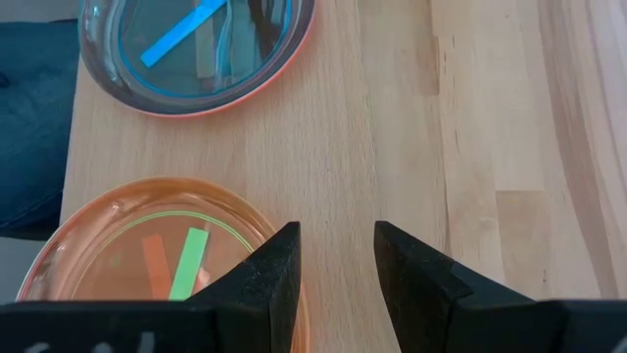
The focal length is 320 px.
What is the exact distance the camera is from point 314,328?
0.16m

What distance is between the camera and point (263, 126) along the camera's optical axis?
18.6cm

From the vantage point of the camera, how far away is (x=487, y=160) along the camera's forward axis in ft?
1.04

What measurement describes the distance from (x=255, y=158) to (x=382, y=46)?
252 mm

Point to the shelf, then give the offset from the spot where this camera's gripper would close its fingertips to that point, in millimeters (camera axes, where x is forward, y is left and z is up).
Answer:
[421,117], offset (226, -106, 84)

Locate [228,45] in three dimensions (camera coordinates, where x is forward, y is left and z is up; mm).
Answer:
(206, 53, 87)

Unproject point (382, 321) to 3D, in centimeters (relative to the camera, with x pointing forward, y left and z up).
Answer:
(15.7, -3.6, -7.0)

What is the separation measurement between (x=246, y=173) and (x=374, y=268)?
0.09 meters

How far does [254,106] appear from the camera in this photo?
0.625 feet

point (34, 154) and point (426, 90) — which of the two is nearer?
point (426, 90)

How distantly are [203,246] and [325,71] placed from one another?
123 millimetres

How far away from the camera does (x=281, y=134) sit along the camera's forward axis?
184 mm

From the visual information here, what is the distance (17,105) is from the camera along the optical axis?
409 millimetres

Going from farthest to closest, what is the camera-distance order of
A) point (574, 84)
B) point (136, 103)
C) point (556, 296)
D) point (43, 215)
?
1. point (43, 215)
2. point (574, 84)
3. point (556, 296)
4. point (136, 103)

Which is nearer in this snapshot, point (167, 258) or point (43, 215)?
point (167, 258)

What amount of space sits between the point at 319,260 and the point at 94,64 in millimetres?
186

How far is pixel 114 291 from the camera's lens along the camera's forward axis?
17.4cm

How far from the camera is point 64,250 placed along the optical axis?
6.91 inches
